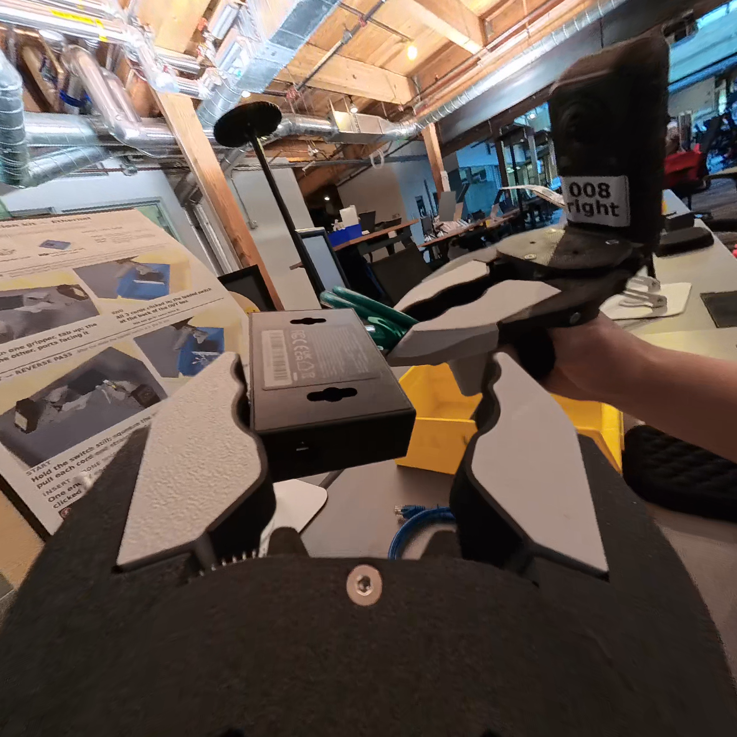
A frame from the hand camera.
How much further away from here is pixel (727,120) than pixel (45,519)? Measure in centimetres. Number only.
377.9
How much further away from here is pixel (238,11) than pixel (425,470)? Measure in centimetres. Number only.
170.4
How much further away from here is pixel (110,81) than pixel (374,375)? Measure in centimetres. Number only.
236.6
How far does pixel (282,329) lie from the point of view of this shot? Measure in centimetres. Number only.
13.5
